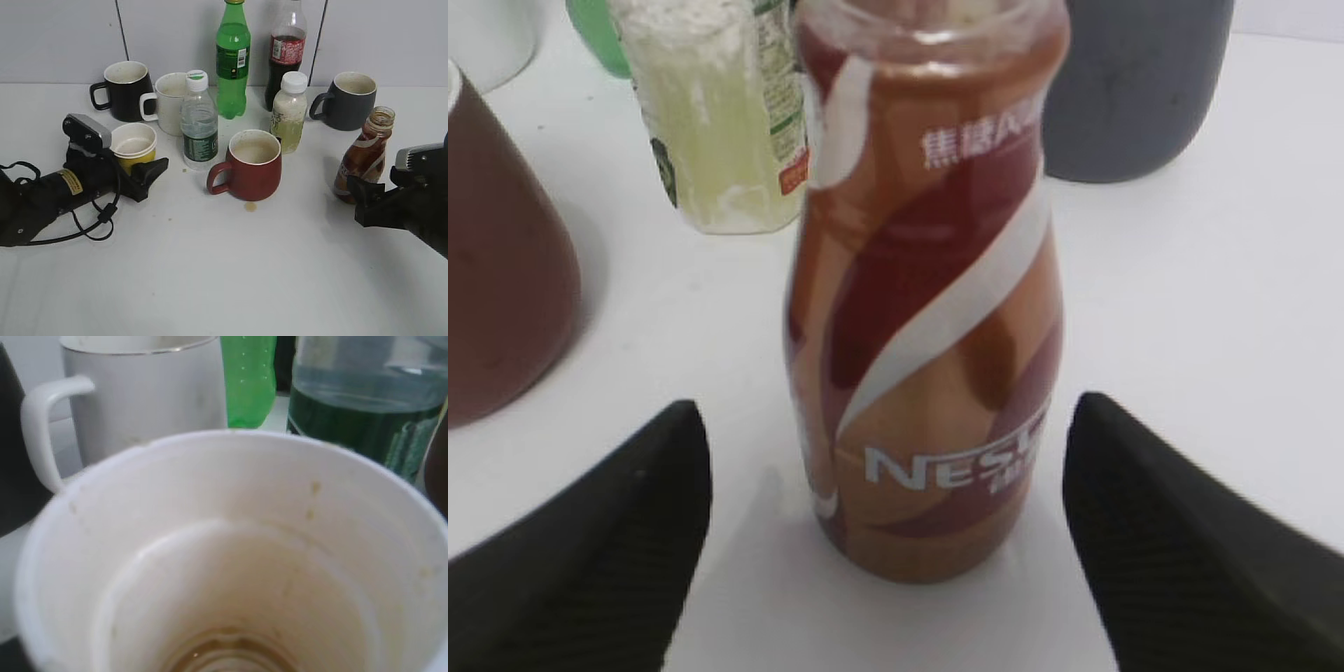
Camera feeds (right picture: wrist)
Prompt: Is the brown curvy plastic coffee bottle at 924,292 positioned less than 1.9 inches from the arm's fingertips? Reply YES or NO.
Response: YES

